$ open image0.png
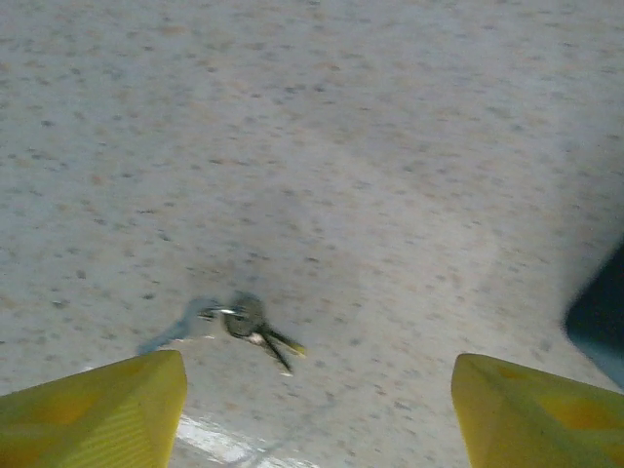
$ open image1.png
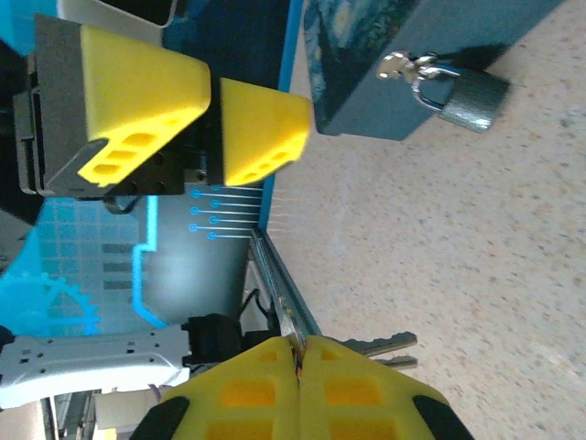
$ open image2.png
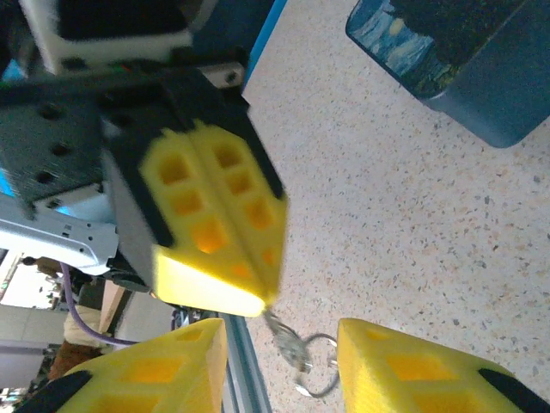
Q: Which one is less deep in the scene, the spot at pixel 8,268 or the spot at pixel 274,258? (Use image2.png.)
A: spot at pixel 274,258
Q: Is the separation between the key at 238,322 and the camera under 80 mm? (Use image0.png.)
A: No
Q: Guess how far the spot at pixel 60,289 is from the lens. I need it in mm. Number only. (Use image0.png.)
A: 156
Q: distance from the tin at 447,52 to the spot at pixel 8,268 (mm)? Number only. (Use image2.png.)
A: 6160
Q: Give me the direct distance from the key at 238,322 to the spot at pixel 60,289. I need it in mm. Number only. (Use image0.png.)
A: 74
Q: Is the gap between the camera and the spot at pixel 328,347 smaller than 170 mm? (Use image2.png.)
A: No
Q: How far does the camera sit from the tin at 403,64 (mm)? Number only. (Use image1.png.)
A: 205
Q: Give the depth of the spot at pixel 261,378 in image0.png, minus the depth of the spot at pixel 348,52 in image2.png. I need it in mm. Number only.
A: -205
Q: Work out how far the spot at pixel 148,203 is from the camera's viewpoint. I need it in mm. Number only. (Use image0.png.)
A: 159
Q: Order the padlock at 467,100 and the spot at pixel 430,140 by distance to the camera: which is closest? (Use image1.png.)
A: padlock at 467,100
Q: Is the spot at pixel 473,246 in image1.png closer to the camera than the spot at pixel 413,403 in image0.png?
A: No
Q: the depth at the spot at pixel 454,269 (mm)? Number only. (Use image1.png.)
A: 240
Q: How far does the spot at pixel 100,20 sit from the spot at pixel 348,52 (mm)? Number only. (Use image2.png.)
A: 327
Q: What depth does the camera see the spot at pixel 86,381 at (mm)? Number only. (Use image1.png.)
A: 402
